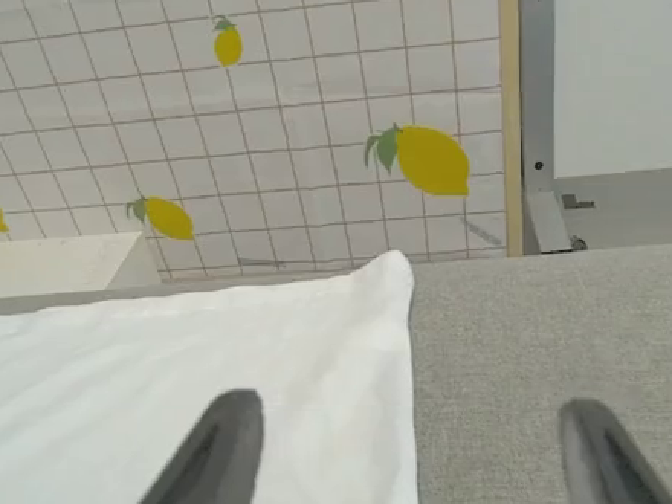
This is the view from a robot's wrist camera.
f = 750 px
Could you tell me how far apart the point at [54, 151] and the point at [487, 350] really are in cm?
Looks like 76.3 centimeters.
How far back from the lens is the point at [313, 38] in cm?
Approximately 83.7 centimeters.
The point at [348, 159] — depth in cm?
Approximately 90.6 centimeters.
the point at [487, 350] vs the point at [158, 237], which is further away
Probably the point at [158, 237].
What's the length of the vector from the point at [313, 38] to the point at [348, 159] in cm?
14.2 centimeters or so.
